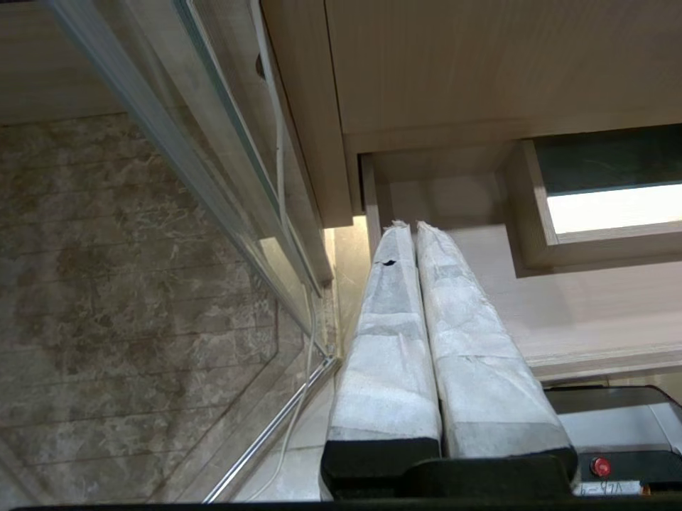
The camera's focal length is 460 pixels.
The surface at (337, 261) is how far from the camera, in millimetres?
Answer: 1052 mm.
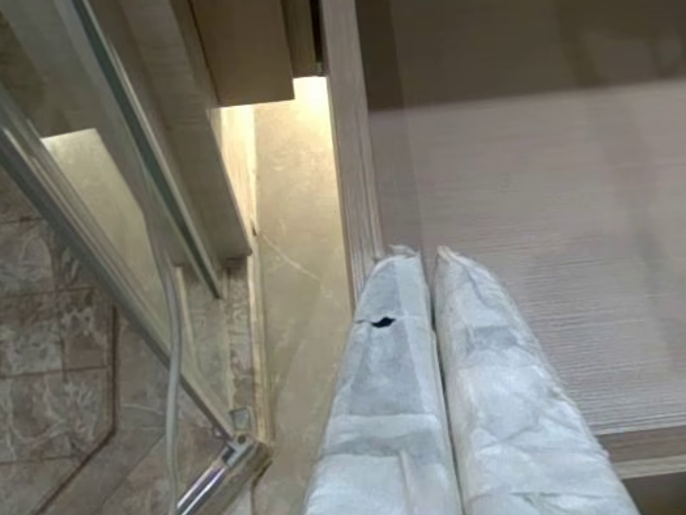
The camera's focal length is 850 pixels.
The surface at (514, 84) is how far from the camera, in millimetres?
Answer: 575 mm.
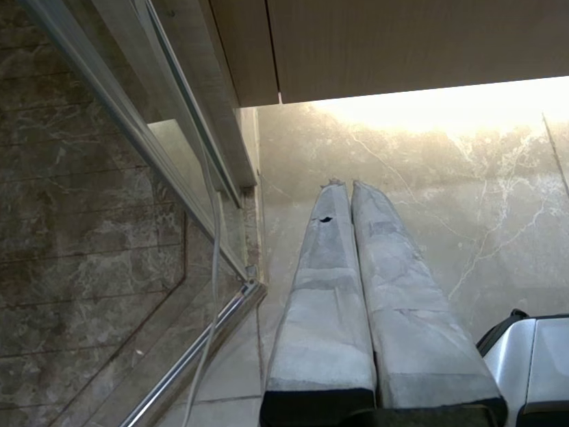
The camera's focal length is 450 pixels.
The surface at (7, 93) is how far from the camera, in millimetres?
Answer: 888 mm.
